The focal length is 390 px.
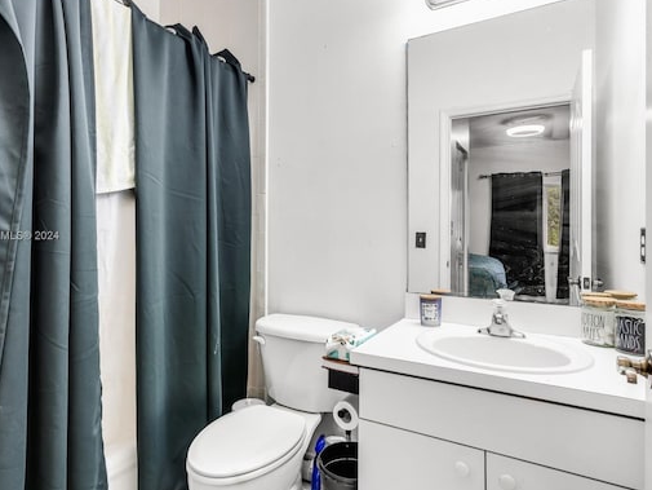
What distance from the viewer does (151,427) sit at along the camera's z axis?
4.54ft

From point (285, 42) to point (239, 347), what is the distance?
1471 mm

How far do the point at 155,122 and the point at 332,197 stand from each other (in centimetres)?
78

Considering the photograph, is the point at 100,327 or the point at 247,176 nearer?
the point at 100,327

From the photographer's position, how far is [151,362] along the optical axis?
138cm

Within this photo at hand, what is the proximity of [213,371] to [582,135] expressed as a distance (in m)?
1.61

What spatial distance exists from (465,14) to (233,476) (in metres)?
1.77

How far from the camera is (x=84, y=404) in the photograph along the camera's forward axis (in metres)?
1.13

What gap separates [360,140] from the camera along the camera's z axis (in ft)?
5.50

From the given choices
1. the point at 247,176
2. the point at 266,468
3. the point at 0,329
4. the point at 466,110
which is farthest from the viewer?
the point at 247,176

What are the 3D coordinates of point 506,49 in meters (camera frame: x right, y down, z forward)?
(0.64, -0.69, 1.40)

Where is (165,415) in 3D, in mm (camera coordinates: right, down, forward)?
(-607, 642, 1454)

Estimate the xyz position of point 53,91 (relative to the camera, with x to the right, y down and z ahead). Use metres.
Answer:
(-0.78, -0.44, 1.07)

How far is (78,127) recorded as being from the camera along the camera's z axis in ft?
3.64

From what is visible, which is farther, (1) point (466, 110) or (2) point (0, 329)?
(1) point (466, 110)

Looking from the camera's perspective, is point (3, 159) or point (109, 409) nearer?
point (3, 159)

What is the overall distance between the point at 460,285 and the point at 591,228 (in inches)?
18.0

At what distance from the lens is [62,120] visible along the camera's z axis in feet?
3.48

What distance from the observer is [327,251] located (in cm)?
176

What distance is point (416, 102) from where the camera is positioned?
5.08 feet

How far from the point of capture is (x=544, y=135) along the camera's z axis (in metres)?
1.36

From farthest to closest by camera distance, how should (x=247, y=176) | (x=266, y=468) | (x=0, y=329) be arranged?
1. (x=247, y=176)
2. (x=266, y=468)
3. (x=0, y=329)

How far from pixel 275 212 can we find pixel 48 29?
3.57 feet
